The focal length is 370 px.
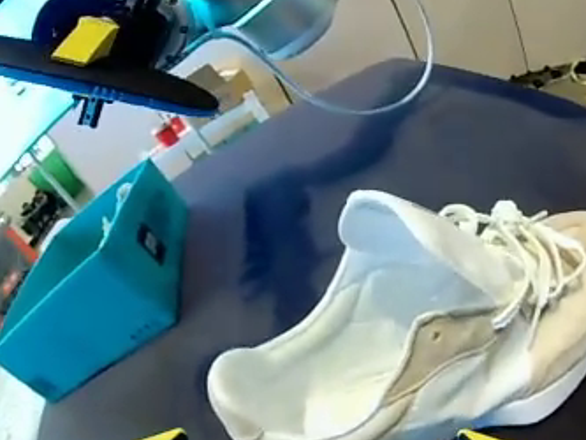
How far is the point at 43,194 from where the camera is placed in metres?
5.90

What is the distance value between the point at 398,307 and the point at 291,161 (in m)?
0.49

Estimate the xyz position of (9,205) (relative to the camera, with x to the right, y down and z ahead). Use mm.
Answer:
(-5469, -619, 5706)

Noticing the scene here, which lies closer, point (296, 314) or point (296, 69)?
point (296, 314)

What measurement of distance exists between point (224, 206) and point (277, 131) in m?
0.30

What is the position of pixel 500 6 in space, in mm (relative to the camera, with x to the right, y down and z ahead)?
(1288, -1508, 1896)

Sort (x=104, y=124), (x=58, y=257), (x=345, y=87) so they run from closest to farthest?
(x=58, y=257), (x=345, y=87), (x=104, y=124)

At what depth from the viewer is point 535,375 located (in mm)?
156

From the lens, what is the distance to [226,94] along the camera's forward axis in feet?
5.62

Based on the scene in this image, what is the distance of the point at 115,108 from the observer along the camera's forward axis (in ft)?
7.39

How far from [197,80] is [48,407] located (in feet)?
4.89

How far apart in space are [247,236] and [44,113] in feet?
4.25

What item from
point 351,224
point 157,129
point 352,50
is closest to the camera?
point 351,224

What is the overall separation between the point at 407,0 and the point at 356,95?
1562 millimetres

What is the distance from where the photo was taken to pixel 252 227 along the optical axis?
0.54 metres

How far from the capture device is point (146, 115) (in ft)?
7.61

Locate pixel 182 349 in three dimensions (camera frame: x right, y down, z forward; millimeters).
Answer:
(-132, 145, 402)

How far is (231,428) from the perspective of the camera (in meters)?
0.15

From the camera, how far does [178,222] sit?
65.6 centimetres

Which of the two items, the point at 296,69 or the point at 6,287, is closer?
the point at 296,69

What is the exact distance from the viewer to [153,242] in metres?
0.52

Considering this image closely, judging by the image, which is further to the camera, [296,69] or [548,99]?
[296,69]

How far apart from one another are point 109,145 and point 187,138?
0.92 metres
